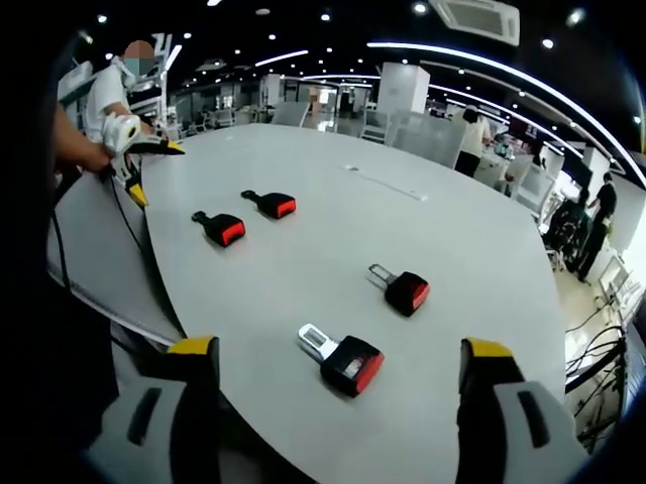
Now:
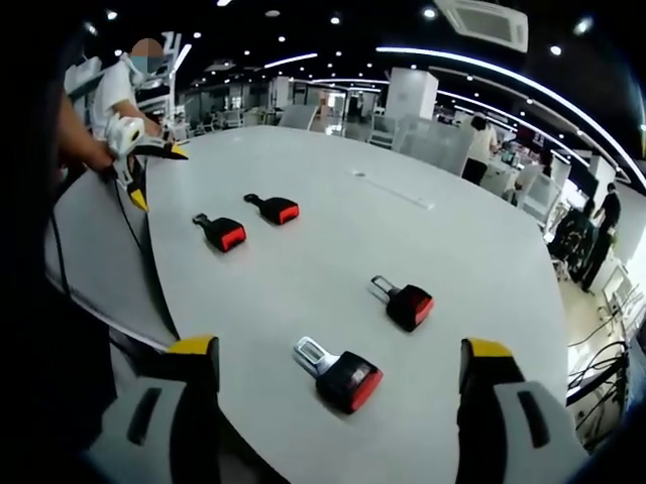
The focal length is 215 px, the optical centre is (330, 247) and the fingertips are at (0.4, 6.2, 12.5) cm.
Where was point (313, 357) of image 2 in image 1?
[316, 343]
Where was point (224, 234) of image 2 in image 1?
[224, 229]
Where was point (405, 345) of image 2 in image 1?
[404, 329]
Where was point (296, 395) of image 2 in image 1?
[299, 382]
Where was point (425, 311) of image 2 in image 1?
[422, 296]
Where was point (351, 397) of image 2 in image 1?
[355, 380]
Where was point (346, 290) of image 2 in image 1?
[344, 280]
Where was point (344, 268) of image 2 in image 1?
[342, 259]
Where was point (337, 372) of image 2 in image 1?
[340, 356]
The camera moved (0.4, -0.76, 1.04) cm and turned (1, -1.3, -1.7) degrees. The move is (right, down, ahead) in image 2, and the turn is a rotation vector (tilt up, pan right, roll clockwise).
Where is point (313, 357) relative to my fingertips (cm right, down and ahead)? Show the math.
In image 1: (316, 343)
Lens distortion: too large to triangulate
Depth by eye ~ 20.0 cm
Right of the camera ~ -1.7 cm
Down from the camera ~ 11.3 cm
Offset = (right, down, depth) - fingertips = (-1.7, 11.3, 20.0) - (0.4, 6.2, 12.5) = (-2.1, 5.1, 7.5) cm
Is that point where the fingertips would close? no
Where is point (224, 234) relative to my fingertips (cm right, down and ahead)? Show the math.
In image 1: (224, 229)
Lens distortion: small
With the camera's turn undone = (224, 229) rotated by (-1, 1.3, 1.7) degrees = (231, 230)
Disparity in x = 231 - 224 = 7 px, too small to triangulate
Depth by eye ~ 29.9 cm
Right of the camera ~ -16.1 cm
Down from the camera ~ -2.0 cm
Offset = (right, down, depth) - fingertips = (-16.1, -2.0, 29.9) - (0.4, 6.2, 12.5) = (-16.5, -8.2, 17.4) cm
Is that point where the fingertips would close? no
